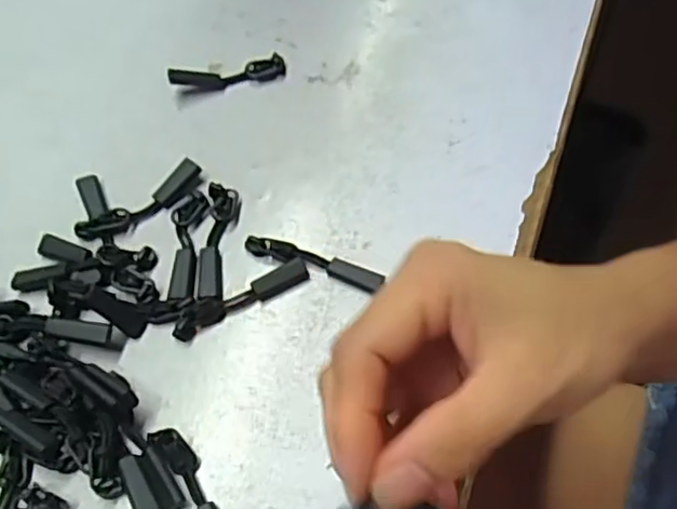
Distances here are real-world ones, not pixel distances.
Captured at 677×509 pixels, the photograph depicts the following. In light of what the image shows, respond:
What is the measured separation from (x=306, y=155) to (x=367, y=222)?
4.6 cm

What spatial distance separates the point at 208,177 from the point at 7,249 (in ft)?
0.29

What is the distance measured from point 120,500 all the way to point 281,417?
64 mm

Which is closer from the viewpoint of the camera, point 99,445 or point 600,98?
point 99,445

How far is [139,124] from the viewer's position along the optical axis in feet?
1.08

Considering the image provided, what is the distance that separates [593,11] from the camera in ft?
1.18

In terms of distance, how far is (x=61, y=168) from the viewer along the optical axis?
316 millimetres

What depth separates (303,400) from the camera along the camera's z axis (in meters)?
0.25

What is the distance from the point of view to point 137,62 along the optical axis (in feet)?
1.16

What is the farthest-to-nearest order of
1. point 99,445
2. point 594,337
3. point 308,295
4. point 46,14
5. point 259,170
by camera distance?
point 46,14
point 259,170
point 308,295
point 99,445
point 594,337

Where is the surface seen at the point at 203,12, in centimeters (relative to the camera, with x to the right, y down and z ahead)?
(-6.6, -11.8, 36.8)

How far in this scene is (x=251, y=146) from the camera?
0.32 metres

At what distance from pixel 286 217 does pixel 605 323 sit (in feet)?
0.49

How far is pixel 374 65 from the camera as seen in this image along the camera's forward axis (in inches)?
13.53

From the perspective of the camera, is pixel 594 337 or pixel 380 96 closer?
pixel 594 337

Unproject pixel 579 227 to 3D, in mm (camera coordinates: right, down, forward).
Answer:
(260, -26, 692)

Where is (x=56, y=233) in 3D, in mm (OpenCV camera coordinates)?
(-116, -6, 294)

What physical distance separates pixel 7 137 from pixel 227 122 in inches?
3.94

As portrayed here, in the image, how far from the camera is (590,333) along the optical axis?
0.19 metres

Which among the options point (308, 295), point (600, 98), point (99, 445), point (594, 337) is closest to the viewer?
point (594, 337)

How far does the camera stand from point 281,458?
239mm

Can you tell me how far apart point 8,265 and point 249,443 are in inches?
5.04

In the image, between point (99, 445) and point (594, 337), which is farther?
point (99, 445)
